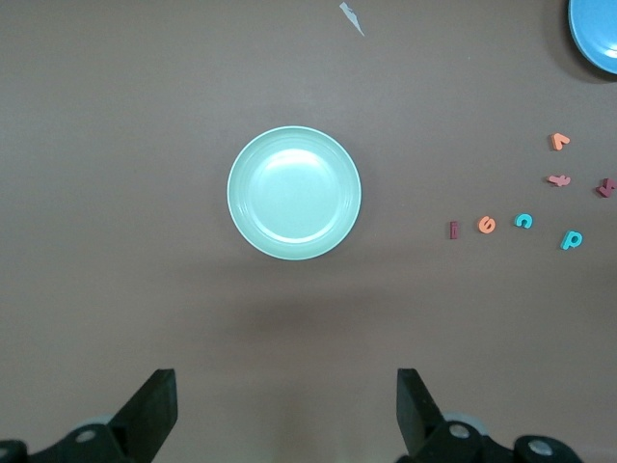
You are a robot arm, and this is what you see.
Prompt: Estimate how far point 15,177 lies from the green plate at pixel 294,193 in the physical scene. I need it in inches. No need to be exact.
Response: approx. 17 inches

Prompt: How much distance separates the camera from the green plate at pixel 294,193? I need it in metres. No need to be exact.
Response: approx. 0.57 metres

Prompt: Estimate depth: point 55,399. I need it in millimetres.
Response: approx. 625 millimetres

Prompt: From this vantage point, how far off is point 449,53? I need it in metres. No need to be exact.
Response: approx. 0.55 metres

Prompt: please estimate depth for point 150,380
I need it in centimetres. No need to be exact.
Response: approx. 14 centimetres

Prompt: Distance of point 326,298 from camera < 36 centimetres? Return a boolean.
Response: false

